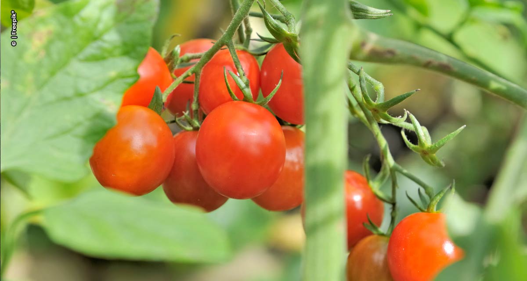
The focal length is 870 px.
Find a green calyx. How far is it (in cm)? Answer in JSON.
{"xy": [427, 142], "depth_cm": 29.3}
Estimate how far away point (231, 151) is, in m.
0.286
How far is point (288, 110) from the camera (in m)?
0.304
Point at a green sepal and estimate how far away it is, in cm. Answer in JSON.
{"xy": [272, 92], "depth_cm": 28.4}
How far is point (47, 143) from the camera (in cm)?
24.8
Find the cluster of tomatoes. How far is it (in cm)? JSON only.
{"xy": [219, 138], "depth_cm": 28.5}
